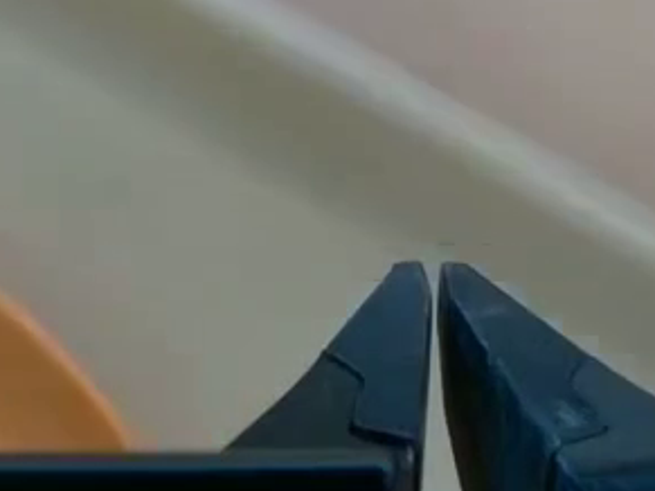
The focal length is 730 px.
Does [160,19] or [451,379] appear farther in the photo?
[160,19]

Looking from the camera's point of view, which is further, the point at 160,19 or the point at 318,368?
the point at 160,19

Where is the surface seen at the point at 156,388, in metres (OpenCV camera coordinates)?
(-0.047, 0.039, 0.211)

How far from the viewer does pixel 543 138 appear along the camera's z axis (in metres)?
0.218

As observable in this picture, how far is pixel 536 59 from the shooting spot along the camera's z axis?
8.52 inches

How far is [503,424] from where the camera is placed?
0.233 feet

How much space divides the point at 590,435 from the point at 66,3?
0.633ft

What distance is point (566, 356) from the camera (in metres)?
0.073

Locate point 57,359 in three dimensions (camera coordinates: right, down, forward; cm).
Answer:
(-6.7, 2.8, 18.9)

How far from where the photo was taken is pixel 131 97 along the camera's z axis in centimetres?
20.8

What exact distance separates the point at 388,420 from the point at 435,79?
166 millimetres

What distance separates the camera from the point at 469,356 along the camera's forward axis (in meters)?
0.081

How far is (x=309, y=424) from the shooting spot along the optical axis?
63 millimetres

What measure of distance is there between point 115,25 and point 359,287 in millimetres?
102

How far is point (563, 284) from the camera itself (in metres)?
0.221

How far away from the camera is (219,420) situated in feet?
0.703

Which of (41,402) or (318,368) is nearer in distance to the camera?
(318,368)

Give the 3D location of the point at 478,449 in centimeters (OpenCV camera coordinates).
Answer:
(1.7, 2.2, 8.1)

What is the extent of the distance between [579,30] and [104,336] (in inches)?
6.58

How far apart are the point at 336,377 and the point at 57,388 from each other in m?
0.140
